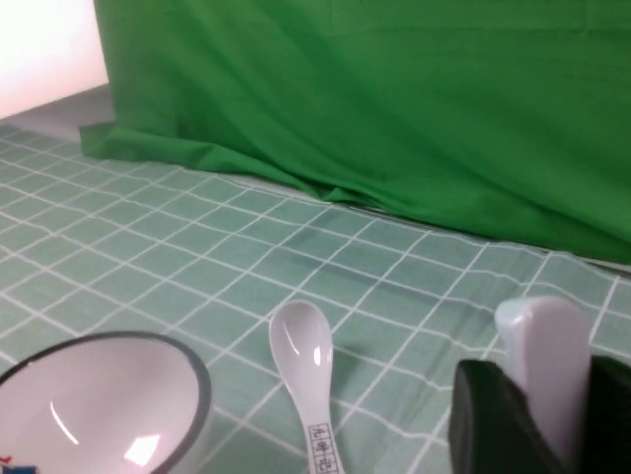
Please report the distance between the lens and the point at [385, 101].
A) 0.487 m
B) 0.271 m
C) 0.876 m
A
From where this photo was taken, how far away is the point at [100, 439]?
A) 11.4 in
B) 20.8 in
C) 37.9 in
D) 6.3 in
A
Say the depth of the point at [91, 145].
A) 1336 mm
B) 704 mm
B
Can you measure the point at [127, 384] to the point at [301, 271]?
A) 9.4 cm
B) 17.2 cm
B
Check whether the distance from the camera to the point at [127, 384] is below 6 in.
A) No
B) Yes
A
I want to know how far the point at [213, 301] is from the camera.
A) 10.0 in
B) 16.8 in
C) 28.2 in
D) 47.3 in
B
